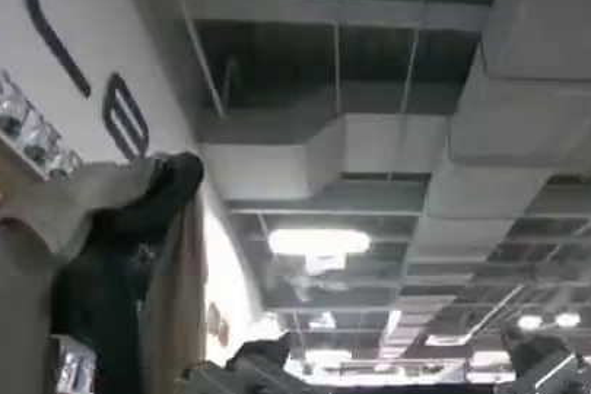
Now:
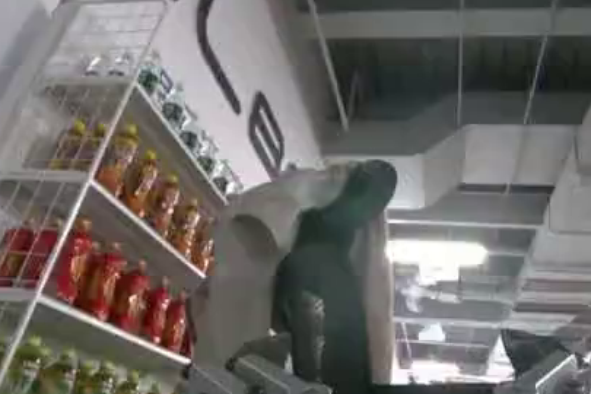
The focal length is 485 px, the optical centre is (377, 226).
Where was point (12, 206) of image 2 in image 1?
out of view
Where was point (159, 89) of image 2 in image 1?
out of view
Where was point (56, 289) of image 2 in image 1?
out of view
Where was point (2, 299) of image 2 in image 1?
out of view
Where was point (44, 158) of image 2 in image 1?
out of view
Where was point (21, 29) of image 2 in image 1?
out of view
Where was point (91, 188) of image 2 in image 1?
out of view
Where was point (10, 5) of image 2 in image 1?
out of view
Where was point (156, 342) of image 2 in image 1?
out of view
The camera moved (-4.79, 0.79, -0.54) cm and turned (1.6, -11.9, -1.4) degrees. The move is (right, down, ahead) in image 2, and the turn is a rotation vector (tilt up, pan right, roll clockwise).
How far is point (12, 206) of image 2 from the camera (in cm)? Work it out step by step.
Same point in image 1: out of view, so can't triangulate
Depth: about 49.2 cm
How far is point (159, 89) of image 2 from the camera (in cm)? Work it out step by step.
Same point in image 1: out of view, so can't triangulate
Depth: about 60.7 cm
